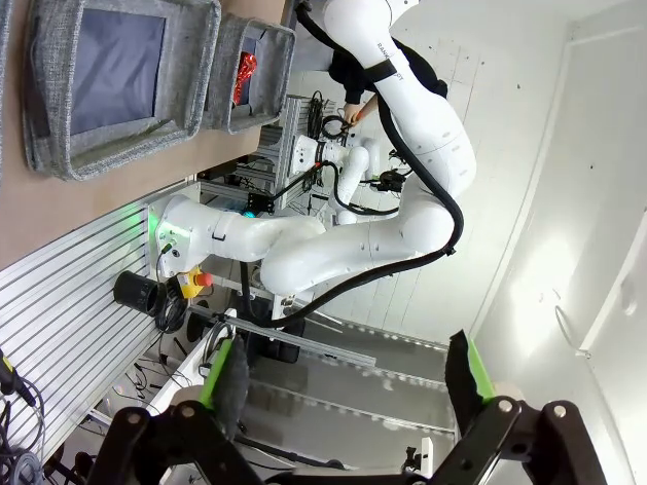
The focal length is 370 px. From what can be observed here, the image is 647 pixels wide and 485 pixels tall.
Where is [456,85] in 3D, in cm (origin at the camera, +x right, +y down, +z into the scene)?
(123.9, -147.3, 313.3)

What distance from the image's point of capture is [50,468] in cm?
116.2

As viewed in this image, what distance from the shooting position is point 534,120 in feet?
9.924

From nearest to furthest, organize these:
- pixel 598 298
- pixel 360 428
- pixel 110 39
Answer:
1. pixel 110 39
2. pixel 598 298
3. pixel 360 428

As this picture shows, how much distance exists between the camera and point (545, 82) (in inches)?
113.25

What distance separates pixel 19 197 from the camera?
312 mm

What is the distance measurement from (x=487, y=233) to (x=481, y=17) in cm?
213.9

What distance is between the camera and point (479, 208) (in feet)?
11.257

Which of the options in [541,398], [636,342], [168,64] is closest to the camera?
[168,64]

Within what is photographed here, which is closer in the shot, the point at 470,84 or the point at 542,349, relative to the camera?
the point at 542,349

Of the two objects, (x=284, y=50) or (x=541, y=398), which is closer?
(x=284, y=50)

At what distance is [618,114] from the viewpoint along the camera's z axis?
6.084 ft

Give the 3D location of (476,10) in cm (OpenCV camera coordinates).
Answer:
(144.0, -219.7, 283.3)

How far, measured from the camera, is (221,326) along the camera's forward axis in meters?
1.167

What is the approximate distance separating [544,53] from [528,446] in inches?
152.19

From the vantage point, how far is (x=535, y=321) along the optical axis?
258.8 cm

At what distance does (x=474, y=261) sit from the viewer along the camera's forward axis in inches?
142.11

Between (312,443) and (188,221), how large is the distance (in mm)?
2523

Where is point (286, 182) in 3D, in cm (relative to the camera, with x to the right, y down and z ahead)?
(-20.3, -33.1, 202.9)

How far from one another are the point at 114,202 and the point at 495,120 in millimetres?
3447

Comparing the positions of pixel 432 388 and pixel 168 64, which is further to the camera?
pixel 432 388

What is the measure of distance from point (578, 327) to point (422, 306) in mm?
2031

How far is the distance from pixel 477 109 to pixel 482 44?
2.119 ft
